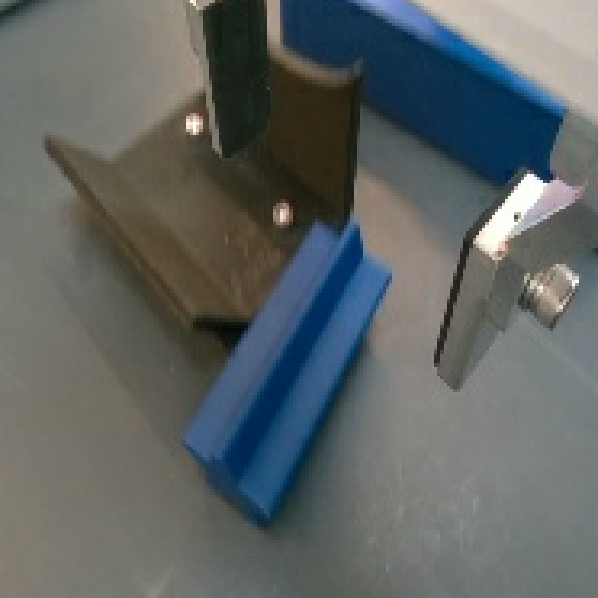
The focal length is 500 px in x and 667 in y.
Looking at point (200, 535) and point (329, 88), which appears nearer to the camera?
point (200, 535)

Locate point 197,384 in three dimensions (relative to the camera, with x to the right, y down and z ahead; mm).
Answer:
(-47, 30, 237)

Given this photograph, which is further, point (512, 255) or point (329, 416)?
point (329, 416)

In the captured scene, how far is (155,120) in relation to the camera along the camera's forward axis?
319 mm

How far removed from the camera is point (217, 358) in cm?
24.3

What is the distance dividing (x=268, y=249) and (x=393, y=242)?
0.224 ft

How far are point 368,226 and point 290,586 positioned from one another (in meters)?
0.148

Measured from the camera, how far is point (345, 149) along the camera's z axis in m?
0.246

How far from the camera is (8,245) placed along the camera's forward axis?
0.276 m

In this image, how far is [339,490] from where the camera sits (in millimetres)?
213

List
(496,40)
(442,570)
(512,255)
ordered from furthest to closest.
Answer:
(442,570)
(512,255)
(496,40)

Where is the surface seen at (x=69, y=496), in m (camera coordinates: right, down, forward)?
(-0.098, 0.063, 0.214)

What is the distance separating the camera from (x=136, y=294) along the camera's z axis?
261mm

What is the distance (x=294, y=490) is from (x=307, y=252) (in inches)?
3.19

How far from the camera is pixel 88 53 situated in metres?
0.349

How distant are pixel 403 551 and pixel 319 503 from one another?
0.037 meters

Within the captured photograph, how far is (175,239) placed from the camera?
26.5cm

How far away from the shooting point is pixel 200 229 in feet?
0.883

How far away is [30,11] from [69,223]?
0.551ft

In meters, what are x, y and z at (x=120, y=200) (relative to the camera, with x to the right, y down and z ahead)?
(-0.089, -0.036, 0.253)

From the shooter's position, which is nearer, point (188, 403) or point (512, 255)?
point (512, 255)

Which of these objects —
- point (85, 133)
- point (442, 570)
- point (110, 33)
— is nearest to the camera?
point (442, 570)
